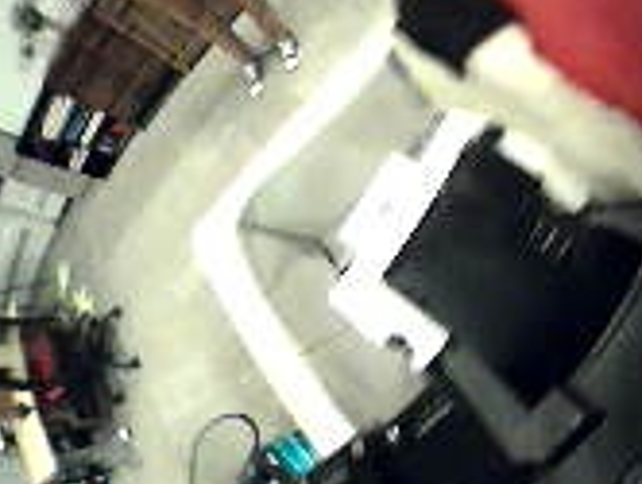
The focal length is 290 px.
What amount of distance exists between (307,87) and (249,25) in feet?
2.674

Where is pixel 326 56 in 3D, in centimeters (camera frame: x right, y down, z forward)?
(4.4, -91.1, 127.1)

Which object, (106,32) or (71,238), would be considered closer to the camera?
(106,32)

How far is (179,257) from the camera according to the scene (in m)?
1.565

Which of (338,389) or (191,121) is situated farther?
(191,121)

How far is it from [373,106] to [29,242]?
145.76 inches

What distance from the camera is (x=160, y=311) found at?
159.2 cm

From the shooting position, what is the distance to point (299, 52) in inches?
53.03

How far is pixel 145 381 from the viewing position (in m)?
1.607

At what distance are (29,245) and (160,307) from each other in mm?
2253

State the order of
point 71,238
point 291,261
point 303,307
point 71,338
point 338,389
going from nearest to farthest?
point 338,389 < point 303,307 < point 291,261 < point 71,338 < point 71,238

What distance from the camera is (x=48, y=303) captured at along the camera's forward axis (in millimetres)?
2440

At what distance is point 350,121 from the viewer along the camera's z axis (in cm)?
20.8

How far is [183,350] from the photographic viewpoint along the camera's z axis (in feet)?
4.864

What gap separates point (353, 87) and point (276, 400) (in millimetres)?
1341

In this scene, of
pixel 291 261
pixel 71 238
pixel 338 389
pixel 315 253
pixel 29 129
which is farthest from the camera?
pixel 71 238

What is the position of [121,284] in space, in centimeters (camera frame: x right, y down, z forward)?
(-137.7, 34.7, 180.1)

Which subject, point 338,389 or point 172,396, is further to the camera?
point 172,396

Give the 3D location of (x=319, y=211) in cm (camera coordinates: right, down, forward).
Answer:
(-0.2, -3.0, 29.0)

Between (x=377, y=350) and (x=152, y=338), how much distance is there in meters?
1.776

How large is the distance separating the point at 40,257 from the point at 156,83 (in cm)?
252.1

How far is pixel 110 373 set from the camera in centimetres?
178.7

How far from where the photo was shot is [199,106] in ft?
5.432
